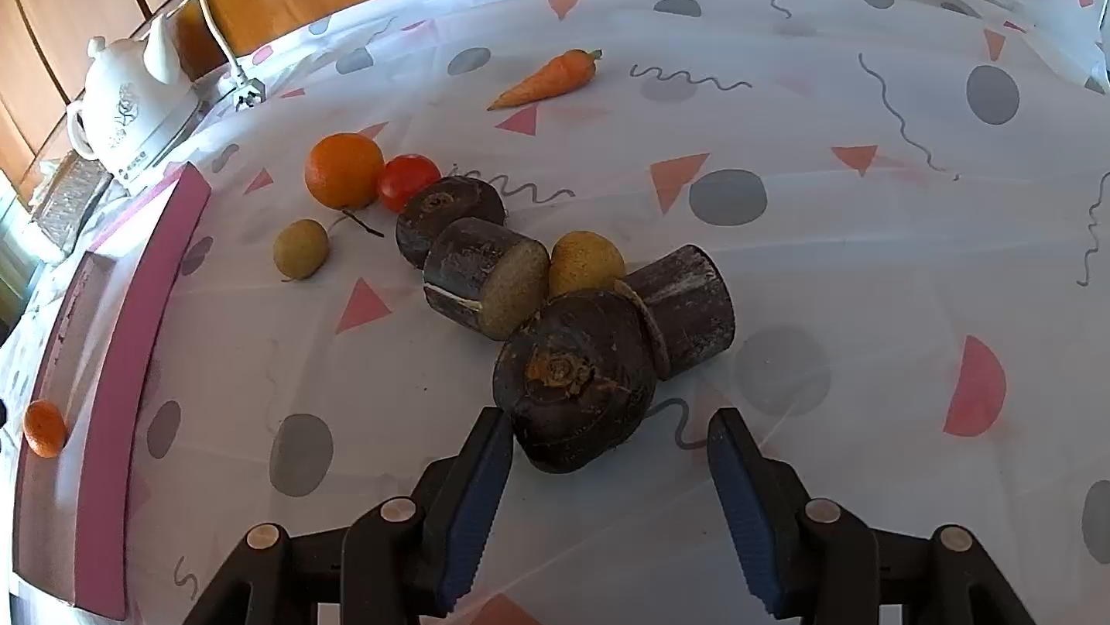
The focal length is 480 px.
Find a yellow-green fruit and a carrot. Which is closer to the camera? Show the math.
Yellow-green fruit: pixel (587, 259), depth: about 14.4 cm
Carrot: pixel (565, 73), depth: about 23.3 cm
Comparison: 14.4 < 23.3
Answer: yellow-green fruit
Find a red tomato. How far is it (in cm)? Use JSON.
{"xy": [406, 175], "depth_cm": 18.8}
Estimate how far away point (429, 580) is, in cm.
6.0
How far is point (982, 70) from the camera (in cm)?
16.0
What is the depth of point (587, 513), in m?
0.12
